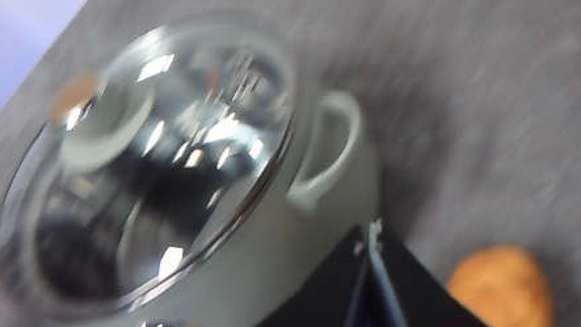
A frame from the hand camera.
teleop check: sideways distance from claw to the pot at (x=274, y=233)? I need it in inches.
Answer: Left: 2.1 in
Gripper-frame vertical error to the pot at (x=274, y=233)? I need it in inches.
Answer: Down: 4.1 in
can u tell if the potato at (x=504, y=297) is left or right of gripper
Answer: Right
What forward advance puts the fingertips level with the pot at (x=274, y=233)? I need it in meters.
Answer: 0.172 m
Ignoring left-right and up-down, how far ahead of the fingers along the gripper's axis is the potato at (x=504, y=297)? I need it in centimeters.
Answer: 14.8 cm
